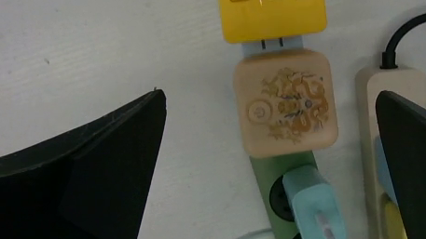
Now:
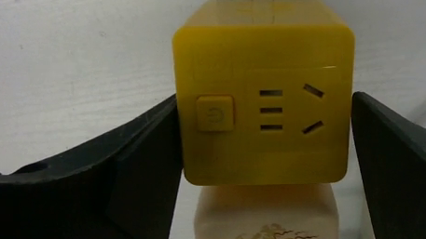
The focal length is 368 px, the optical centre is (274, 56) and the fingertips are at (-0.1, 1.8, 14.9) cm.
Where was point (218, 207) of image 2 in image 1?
[247, 60]
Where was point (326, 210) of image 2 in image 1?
[318, 54]
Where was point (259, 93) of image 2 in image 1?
out of view
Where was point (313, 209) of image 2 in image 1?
[310, 54]
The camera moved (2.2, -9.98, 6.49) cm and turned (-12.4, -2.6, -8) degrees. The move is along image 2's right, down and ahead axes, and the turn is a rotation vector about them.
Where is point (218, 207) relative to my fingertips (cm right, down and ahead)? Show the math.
Match in image 1: (247, 60)
Lens distortion: small
With the camera's turn undone = (247, 60) rotated by (12.4, 2.6, 8) degrees = (269, -23)
Disparity in y = -23 - 207 = -230 px
Pixels from centre = -23 - 56 = -79 px
Depth = (focal length × move down - pixels from centre × move ahead) / disparity = (368 × (-9.98) - (-79) × 6.49) / (-230) = (-3672.64 - (-512.71)) / (-230) = -3159.93 / (-230) = 13.7 cm
Right of the camera = (x - centre x) × depth / focal length = (218 - 274) × 13.7 / 368 = -2.1 cm
Down from the camera = (y - centre y) × depth / focal length = (207 - 56) × 13.7 / 368 = 5.6 cm
Offset = (right, down, depth) - fingertips = (-2.1, 5.6, 13.7) - (-0.1, 1.8, 14.9) = (-2.0, 3.8, -1.2) cm
Would closing now pinch that exact spot? maybe
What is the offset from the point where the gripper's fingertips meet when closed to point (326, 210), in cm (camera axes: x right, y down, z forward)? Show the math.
Match in image 1: (318, 54)
Lens distortion: small
With the camera's turn undone = (318, 54) rotated by (12.4, 2.6, 8) degrees = (342, -19)
Disparity in y = -19 - 210 = -229 px
Pixels from centre = -19 - 56 = -75 px
Depth = (focal length × move down - pixels from centre × move ahead) / disparity = (368 × (-9.98) - (-75) × 6.49) / (-229) = (-3672.64 - (-486.75)) / (-229) = -3185.89 / (-229) = 13.9 cm
Right of the camera = (x - centre x) × depth / focal length = (326 - 274) × 13.9 / 368 = 2.0 cm
Down from the camera = (y - centre y) × depth / focal length = (210 - 56) × 13.9 / 368 = 5.8 cm
Offset = (right, down, depth) - fingertips = (2.0, 5.8, 13.9) - (-0.1, 1.8, 14.9) = (2.1, 4.0, -1.0) cm
Would closing now pinch that exact spot? no
